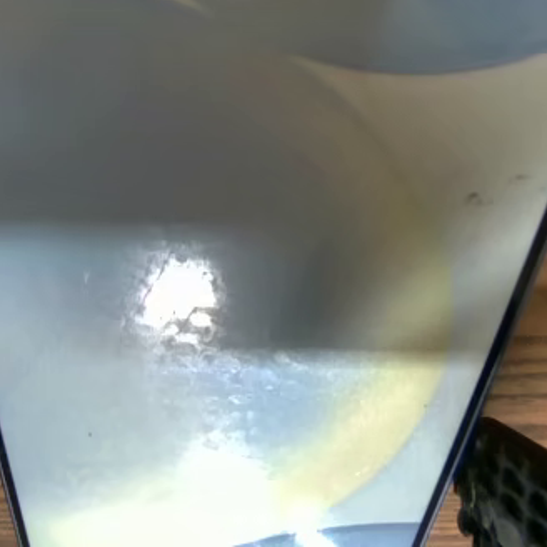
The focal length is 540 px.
Along the hand's up/down axis, how far is the phone near (254, 137) from the gripper's pointing line?

2.2 inches up

